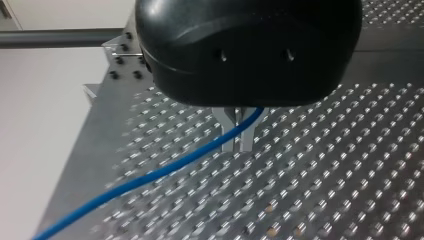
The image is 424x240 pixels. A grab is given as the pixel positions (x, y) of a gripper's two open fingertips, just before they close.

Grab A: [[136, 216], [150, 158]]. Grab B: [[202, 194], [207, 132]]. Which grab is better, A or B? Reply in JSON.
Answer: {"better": "A", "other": "off_balance"}

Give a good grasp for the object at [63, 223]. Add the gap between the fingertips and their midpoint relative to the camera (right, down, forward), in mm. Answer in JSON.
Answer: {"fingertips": [[138, 172], [139, 202]], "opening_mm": 31, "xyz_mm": [-67, 51, 268]}

